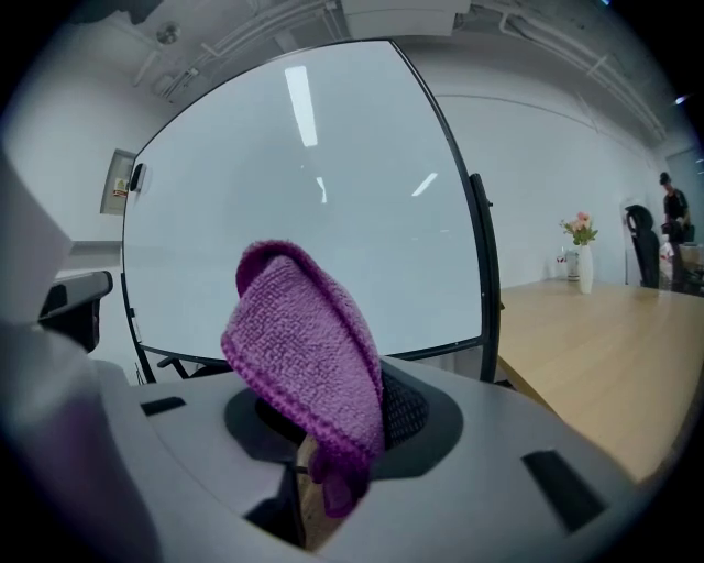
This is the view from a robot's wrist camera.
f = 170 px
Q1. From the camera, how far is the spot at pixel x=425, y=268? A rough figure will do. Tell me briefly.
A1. Roughly 27cm.

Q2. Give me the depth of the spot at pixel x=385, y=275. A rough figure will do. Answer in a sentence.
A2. It's roughly 28cm from the lens.

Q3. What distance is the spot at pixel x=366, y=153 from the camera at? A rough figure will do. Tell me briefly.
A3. 27cm, roughly.

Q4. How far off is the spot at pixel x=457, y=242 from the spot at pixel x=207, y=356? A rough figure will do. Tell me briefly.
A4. Looks like 62cm.

